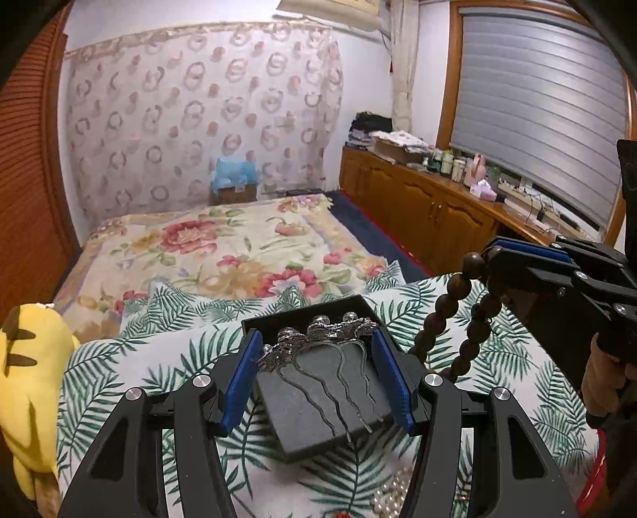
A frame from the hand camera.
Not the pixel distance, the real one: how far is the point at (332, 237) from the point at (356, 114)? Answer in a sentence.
The distance of the point at (332, 237) from the point at (356, 114) is about 154.1 cm.

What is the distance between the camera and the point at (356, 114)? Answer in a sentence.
As far as I can tell, the point at (356, 114) is 187.5 cm from the camera.

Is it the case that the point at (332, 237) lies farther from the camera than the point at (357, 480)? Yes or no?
Yes

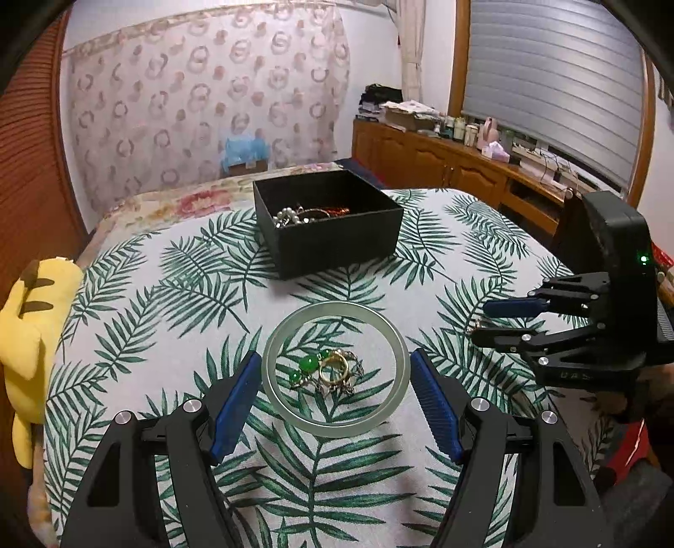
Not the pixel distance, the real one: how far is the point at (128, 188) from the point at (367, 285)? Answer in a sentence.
The distance of the point at (128, 188) from the point at (367, 285) is about 217.9 cm.

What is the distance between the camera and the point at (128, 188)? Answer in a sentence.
As far as I can tell, the point at (128, 188) is 142.8 cm from the camera.

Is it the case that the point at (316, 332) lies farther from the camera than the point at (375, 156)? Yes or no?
No

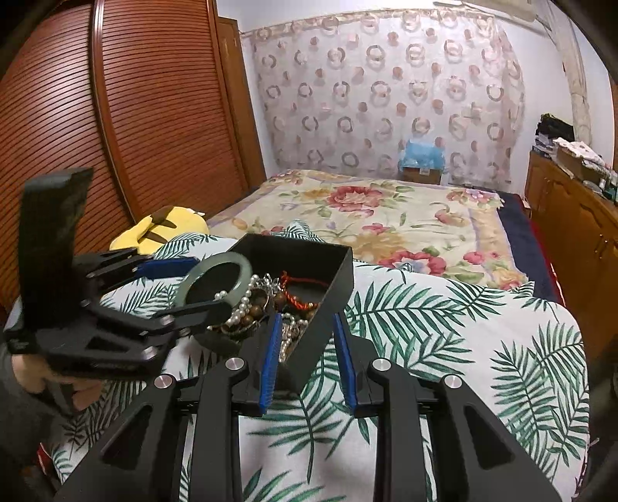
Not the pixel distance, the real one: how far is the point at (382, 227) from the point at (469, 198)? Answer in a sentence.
The distance of the point at (382, 227) from the point at (469, 198) is about 56.8 cm.

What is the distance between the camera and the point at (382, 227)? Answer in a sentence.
As far as I can tell, the point at (382, 227) is 86.0 cm from the camera.

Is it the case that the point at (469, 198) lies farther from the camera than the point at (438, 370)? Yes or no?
Yes

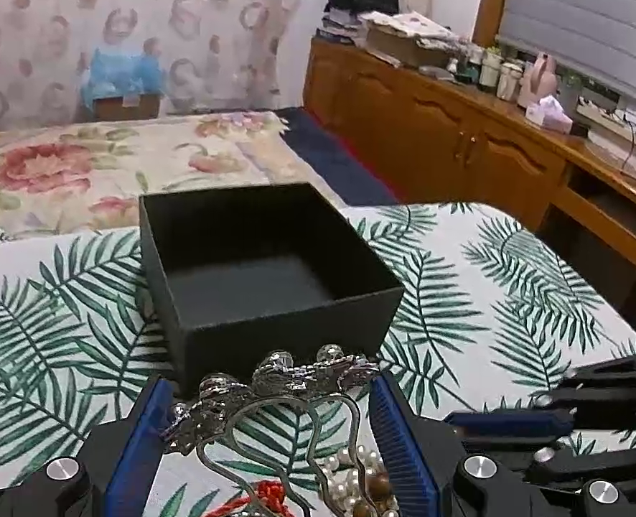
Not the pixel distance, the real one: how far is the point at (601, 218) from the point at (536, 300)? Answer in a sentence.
The distance of the point at (601, 218) from the point at (536, 300) is about 98.5 cm.

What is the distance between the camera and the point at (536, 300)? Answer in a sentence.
As far as I can tell, the point at (536, 300) is 37.2 cm from the camera.

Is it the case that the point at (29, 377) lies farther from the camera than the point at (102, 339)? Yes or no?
No

